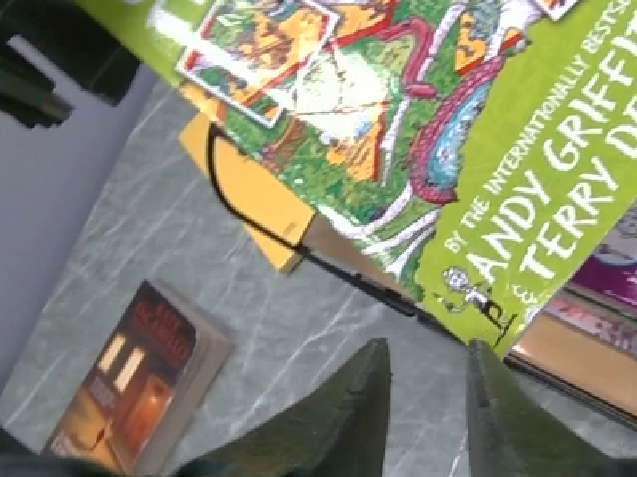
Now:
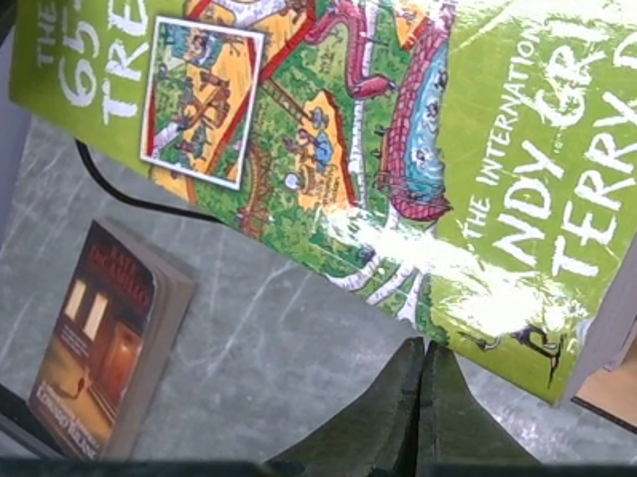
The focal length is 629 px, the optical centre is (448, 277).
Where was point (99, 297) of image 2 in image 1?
[137, 350]
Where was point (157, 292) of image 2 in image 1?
[197, 346]
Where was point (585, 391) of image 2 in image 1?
[627, 397]
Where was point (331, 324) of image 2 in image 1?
hidden
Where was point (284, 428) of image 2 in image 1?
out of view
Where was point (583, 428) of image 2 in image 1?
out of view
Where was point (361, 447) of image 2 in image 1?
on the gripper
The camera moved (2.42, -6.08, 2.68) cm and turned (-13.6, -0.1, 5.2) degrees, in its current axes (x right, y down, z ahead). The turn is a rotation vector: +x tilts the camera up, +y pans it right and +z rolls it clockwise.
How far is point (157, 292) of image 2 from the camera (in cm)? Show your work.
Match in image 1: (197, 346)
Lens distortion: small
Without the rotation = (197, 346) rotated by (13.6, 0.1, -5.2) degrees = (199, 219)
Parallax in y = 219 − 292 = -73 px
Pixels from centre = 219 − 277 = -58 px
Depth = (focal length × move down − pixels from centre × move ahead) ÷ parallax = (629 × (-6.08) − (-58) × 2.68) ÷ (-73) = (-3824.32 − (-155.44)) ÷ (-73) = -3668.88 ÷ (-73) = 50.3 cm
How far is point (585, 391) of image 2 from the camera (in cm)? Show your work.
Match in image 1: (627, 397)
Lens distortion: small
Without the rotation = (627, 397) rotated by (13.6, 0.1, -5.2) degrees = (629, 230)
Parallax in y = 230 − 391 = -161 px
Pixels from centre = 230 − 277 = -47 px
Depth = (focal length × move down − pixels from centre × move ahead) ÷ parallax = (629 × (-6.08) − (-47) × 2.68) ÷ (-161) = (-3824.32 − (-125.96)) ÷ (-161) = -3698.36 ÷ (-161) = 23.0 cm
